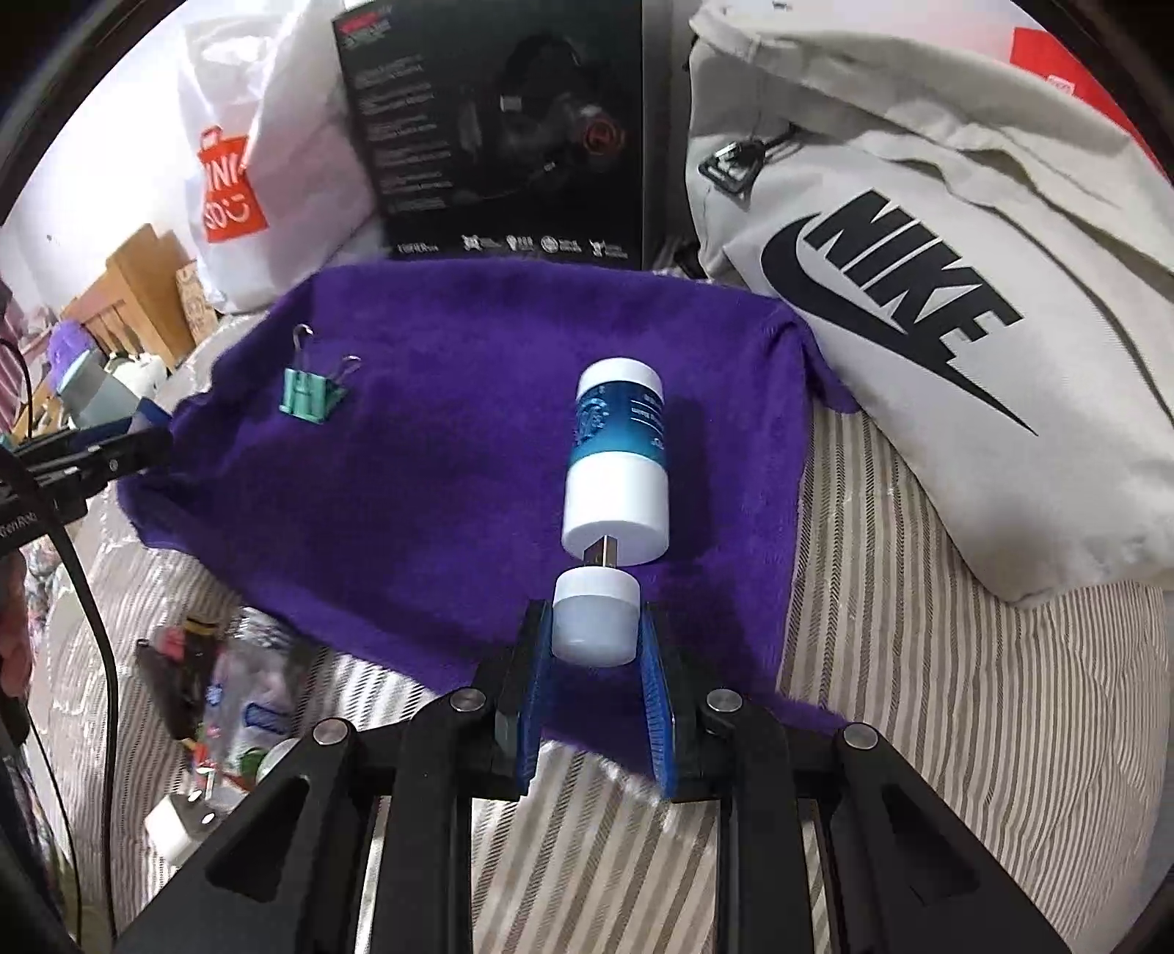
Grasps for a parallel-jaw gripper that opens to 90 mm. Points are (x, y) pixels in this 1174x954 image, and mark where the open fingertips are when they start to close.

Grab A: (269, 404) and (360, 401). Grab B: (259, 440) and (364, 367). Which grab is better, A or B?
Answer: A

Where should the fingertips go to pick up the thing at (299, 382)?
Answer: [[282, 397], [346, 401]]

